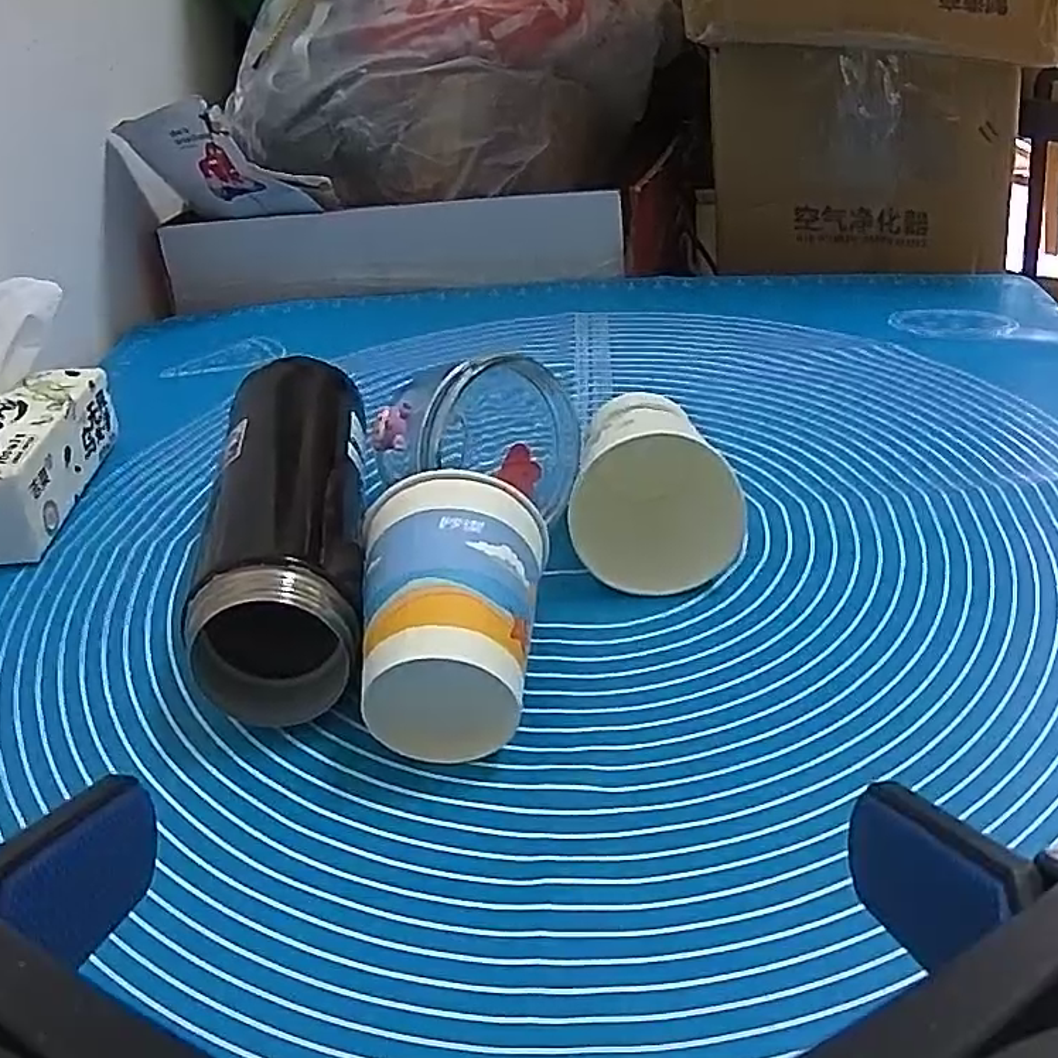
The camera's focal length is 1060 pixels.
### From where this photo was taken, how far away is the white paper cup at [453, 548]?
About 34.8 cm

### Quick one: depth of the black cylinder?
About 35.3 cm

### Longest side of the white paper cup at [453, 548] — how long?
About 10.1 cm

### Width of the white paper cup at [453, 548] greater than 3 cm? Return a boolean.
True

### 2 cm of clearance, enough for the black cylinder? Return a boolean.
False

